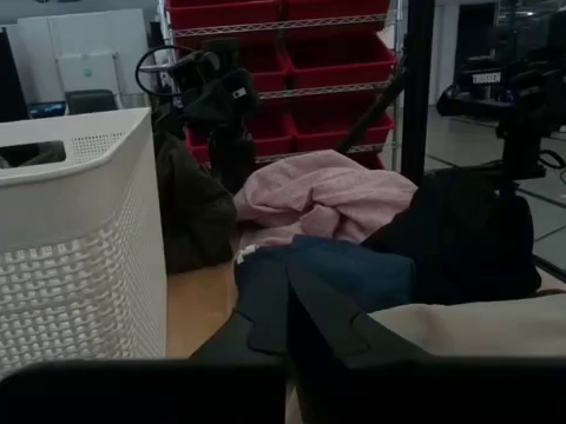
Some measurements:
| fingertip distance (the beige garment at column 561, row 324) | 0.156 metres |
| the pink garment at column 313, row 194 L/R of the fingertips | right |
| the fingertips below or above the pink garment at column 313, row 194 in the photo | below |
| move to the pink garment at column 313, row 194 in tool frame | right 0.066 metres, down 0.097 metres, forward 0.407 metres |
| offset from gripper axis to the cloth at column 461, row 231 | right 0.187 metres, down 0.084 metres |
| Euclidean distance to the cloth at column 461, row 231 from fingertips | 0.319 metres |
